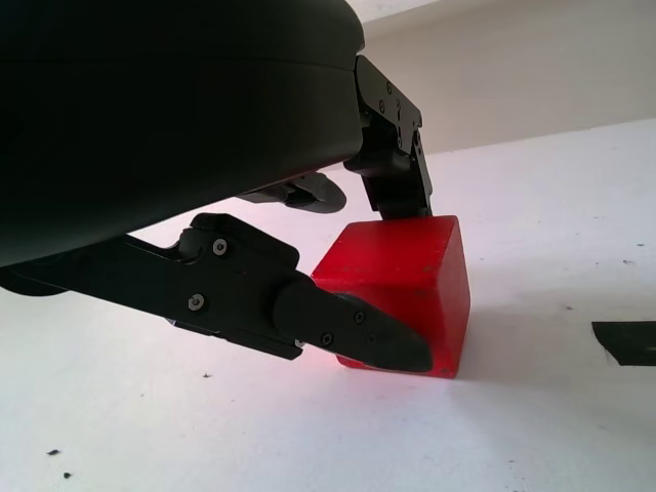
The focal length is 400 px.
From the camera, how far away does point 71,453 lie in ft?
0.49

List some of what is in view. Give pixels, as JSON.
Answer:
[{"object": "red block", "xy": [404, 275]}]

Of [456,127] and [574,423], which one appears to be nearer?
[574,423]

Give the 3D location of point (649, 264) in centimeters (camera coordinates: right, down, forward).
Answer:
(13.4, 1.0, 16.6)

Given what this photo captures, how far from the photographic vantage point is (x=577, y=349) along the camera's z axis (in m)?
0.14

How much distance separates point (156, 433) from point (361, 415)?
0.08 metres

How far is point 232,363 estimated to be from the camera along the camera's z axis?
0.17 meters

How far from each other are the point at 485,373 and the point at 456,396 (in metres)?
0.01

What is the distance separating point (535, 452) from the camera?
11.0 cm

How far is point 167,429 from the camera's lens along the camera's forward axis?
0.483ft

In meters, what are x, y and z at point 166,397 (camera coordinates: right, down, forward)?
(-0.066, 0.064, 0.164)

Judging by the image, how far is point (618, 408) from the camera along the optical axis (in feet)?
0.38

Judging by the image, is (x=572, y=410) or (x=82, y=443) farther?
(x=82, y=443)

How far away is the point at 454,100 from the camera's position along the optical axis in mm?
463

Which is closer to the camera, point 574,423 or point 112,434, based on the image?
point 574,423

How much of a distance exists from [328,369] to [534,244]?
0.399ft

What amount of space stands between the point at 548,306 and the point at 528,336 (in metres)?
0.02

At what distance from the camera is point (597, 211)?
21.4 centimetres
